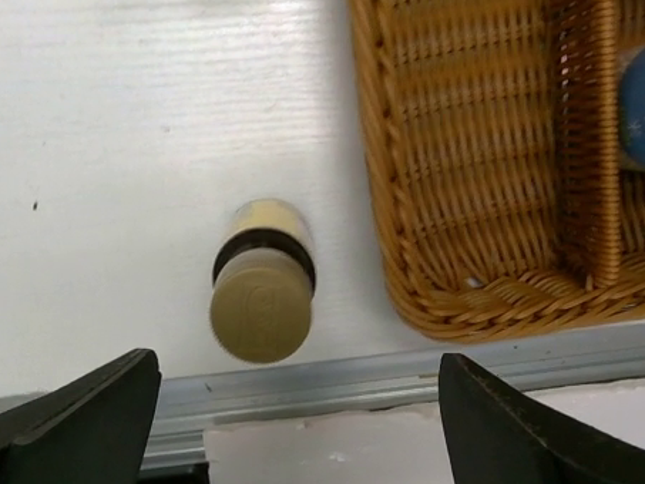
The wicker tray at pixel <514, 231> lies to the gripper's right.
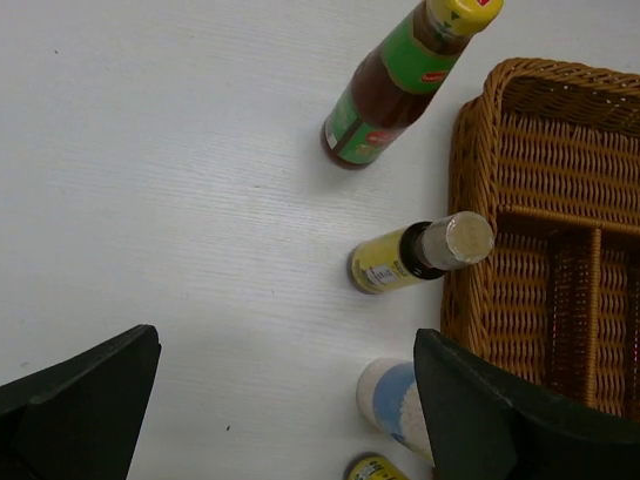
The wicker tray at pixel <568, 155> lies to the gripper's right.
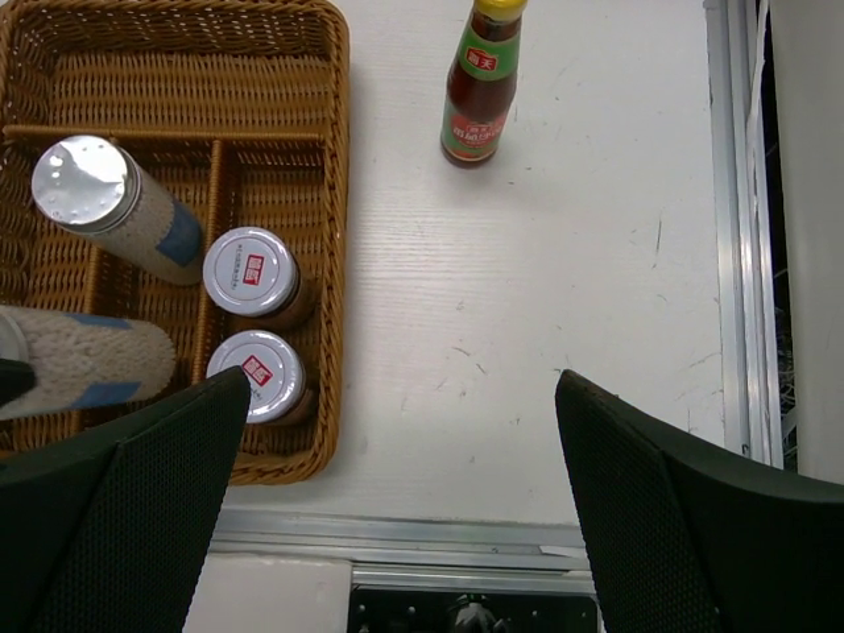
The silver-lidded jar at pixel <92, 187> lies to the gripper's left.
